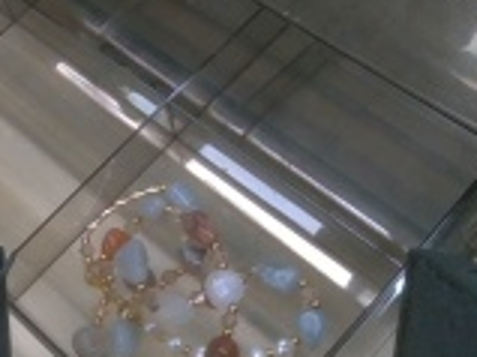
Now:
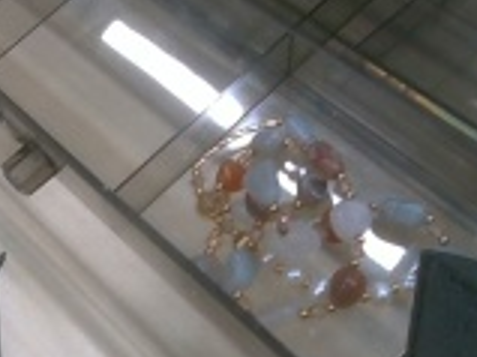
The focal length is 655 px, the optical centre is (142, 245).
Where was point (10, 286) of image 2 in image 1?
out of view
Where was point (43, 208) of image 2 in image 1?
out of view
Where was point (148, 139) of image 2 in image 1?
[56, 195]
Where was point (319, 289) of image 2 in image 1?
out of view
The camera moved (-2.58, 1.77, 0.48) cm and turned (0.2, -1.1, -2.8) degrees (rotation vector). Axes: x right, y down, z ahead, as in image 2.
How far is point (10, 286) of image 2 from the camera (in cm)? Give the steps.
Same point in image 1: out of view, so can't triangulate
Depth by eye ≈ 19.4 cm
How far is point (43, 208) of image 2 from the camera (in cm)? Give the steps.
Same point in image 1: out of view, so can't triangulate
Depth by eye ≈ 20.6 cm
